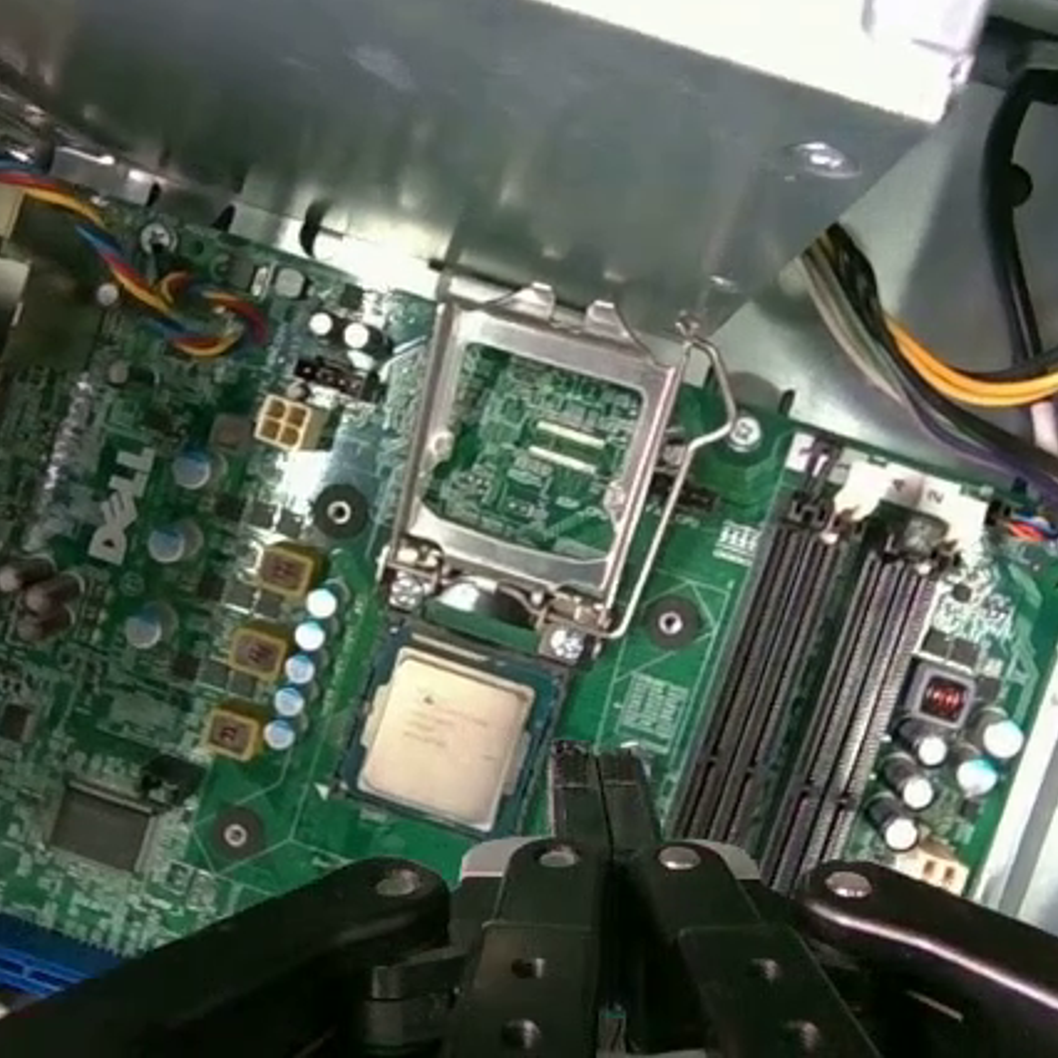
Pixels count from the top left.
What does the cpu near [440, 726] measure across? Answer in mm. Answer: 34 millimeters.
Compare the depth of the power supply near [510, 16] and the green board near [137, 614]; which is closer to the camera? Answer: The power supply.
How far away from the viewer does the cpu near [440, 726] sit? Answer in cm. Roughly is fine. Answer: 21 centimeters.
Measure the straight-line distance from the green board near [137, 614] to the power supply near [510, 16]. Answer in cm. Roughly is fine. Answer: 18 centimeters.
